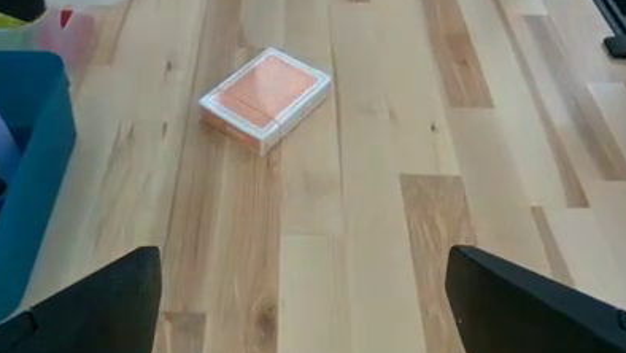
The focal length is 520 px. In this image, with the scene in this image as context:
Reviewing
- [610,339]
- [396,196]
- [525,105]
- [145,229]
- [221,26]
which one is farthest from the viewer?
[221,26]

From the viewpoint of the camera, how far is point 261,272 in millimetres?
331

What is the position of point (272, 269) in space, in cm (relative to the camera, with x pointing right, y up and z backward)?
(-2.7, -6.0, -33.3)

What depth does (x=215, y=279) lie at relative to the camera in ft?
1.068

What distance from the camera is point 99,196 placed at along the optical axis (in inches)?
14.10

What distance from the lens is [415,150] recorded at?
16.09 inches

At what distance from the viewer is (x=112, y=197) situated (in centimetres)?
35.9

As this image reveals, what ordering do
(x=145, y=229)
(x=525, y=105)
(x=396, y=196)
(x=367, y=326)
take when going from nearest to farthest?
(x=367, y=326) < (x=145, y=229) < (x=396, y=196) < (x=525, y=105)

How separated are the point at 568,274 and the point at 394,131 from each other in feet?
0.522

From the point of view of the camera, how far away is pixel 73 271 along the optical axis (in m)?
0.320

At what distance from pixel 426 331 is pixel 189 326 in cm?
14.2

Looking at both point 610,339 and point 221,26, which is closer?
point 610,339

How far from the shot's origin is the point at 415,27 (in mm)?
513

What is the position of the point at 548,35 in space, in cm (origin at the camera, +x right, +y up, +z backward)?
(22.5, 13.5, -51.7)

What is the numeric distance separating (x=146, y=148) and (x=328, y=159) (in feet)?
0.460

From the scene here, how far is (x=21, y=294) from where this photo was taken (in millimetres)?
304

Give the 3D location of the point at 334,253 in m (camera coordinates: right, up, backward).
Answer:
(0.013, -0.051, -0.345)

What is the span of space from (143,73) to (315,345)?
0.925 feet

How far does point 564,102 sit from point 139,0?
41.4cm

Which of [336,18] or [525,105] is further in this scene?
[336,18]

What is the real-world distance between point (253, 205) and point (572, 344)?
300 mm

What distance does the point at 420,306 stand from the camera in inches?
12.82
